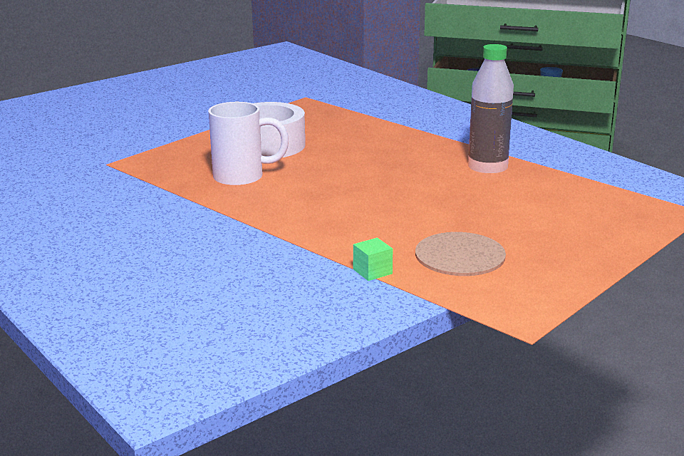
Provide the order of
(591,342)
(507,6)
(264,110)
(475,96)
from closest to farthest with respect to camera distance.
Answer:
1. (475,96)
2. (264,110)
3. (591,342)
4. (507,6)

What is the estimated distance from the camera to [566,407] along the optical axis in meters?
1.921

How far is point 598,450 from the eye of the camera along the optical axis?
180.0 centimetres

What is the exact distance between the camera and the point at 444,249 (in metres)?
1.099

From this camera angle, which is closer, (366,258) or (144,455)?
(144,455)

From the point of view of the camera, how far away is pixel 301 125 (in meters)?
1.373

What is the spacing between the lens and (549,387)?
1982mm

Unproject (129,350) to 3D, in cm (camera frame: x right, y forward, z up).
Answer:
(-20.1, 92.4, -11.6)

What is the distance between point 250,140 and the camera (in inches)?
49.66

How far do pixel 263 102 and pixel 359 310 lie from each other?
0.533 metres

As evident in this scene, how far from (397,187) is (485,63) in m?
0.196

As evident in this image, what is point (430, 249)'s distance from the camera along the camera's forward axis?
1098 mm

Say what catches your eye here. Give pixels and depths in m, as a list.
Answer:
- coaster [460, 254]: 1.088 m
- mug [240, 142]: 1.255 m

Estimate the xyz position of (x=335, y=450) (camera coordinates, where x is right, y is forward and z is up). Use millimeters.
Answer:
(-13, 1807, -412)

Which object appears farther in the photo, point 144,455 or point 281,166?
point 281,166

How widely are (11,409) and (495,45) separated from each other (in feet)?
4.044

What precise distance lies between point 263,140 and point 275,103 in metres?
0.100

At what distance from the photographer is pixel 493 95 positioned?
126.0cm
